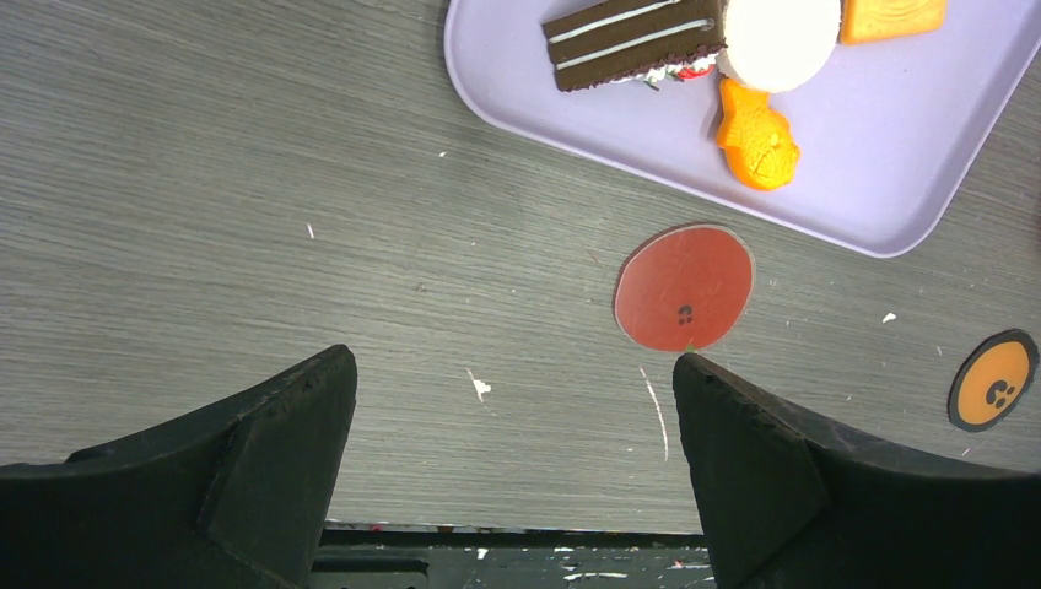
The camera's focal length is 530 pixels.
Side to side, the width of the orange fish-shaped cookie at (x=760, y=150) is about 1.4 inches.
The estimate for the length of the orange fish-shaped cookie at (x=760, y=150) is 2.4 inches.
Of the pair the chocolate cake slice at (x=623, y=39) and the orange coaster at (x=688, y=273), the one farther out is the orange coaster.
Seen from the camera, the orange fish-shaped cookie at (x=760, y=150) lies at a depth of 10.2 inches.
